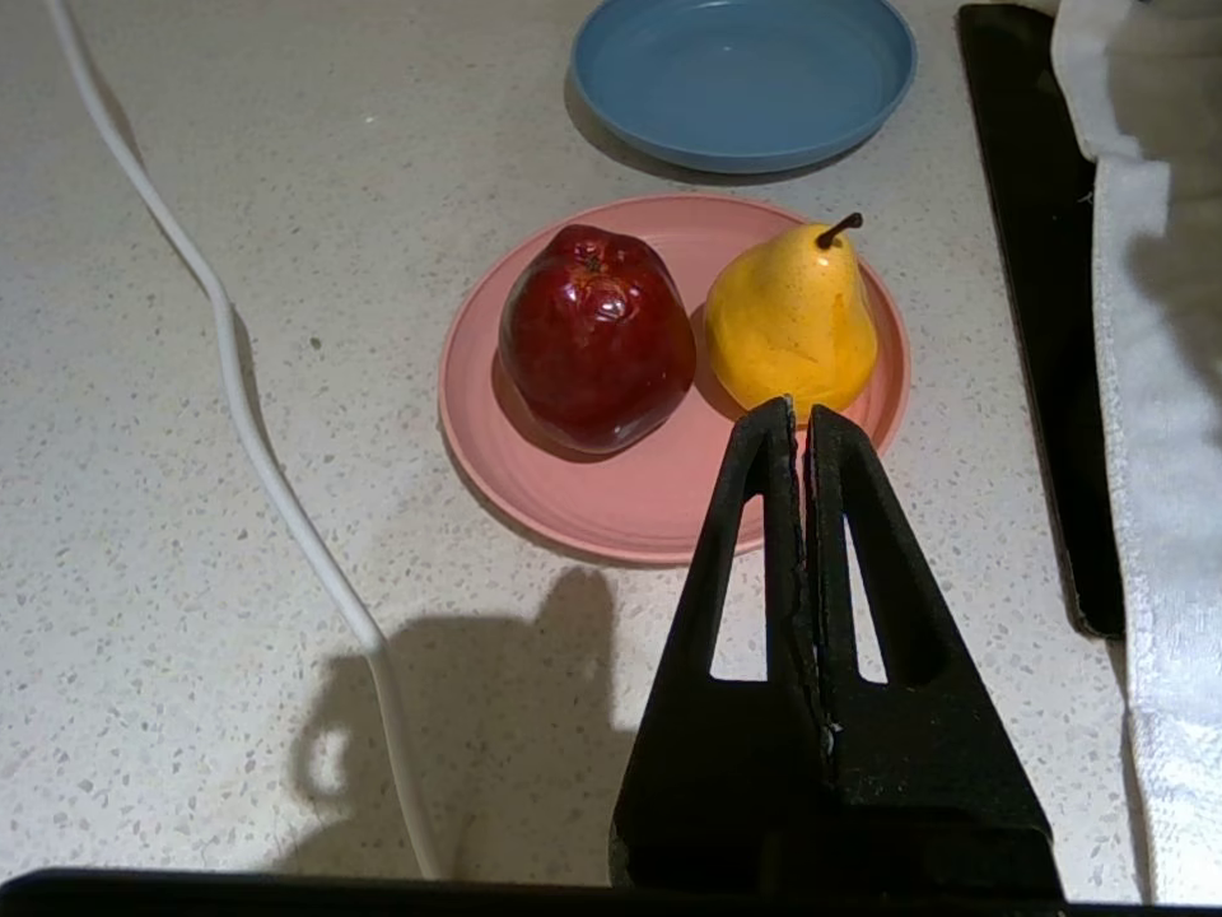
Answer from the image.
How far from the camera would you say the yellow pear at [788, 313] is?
10.9 in.
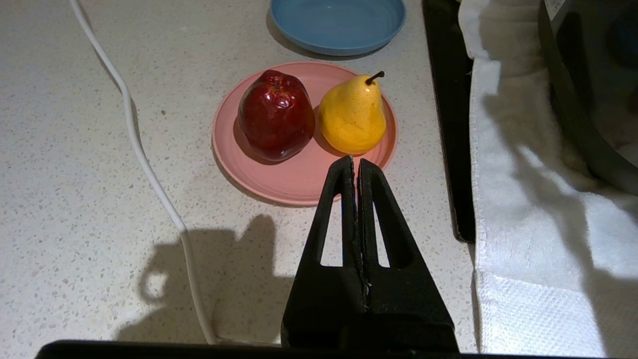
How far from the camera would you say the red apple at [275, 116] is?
10.2 in.
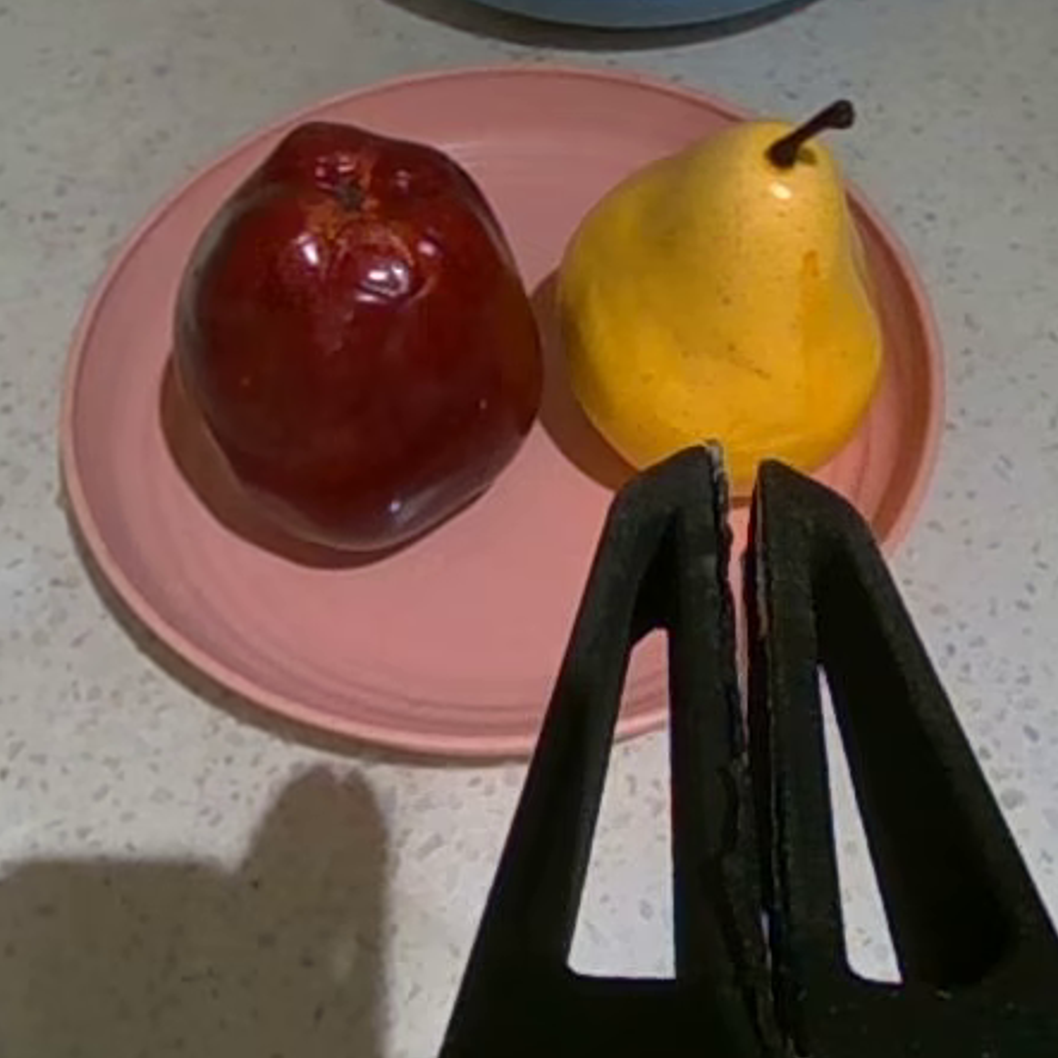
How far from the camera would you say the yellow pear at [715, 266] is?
10.8 in.
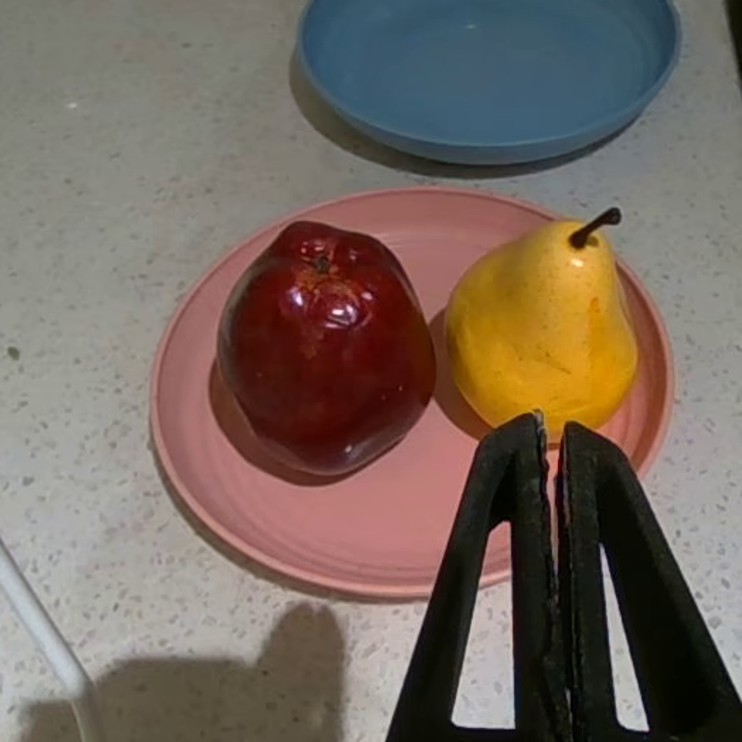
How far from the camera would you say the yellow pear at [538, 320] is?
10.9 in.
